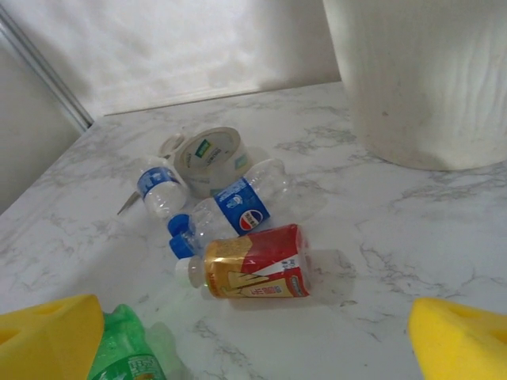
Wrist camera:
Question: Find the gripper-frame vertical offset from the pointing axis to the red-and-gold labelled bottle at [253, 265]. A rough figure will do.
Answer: 10 cm down

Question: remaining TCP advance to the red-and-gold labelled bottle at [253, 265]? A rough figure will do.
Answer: 15 cm

